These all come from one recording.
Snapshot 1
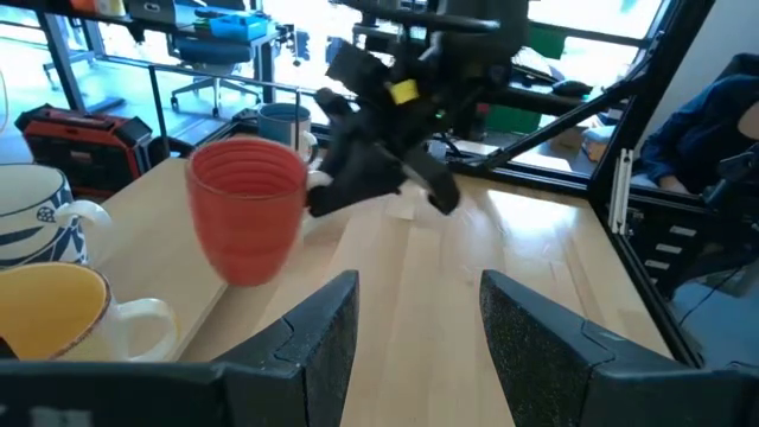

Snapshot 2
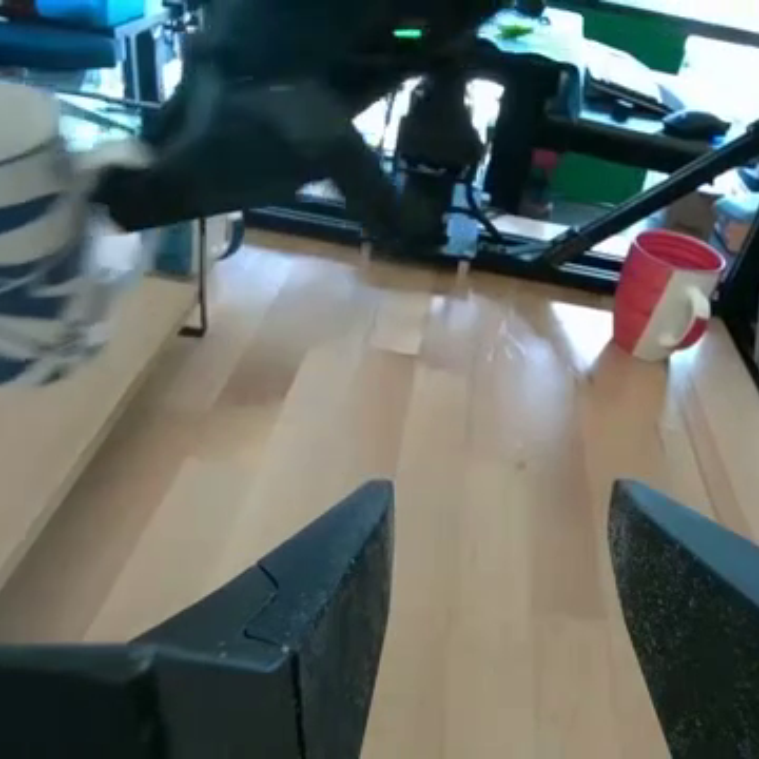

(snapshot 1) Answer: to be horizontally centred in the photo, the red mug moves right.
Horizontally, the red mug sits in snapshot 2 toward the right.
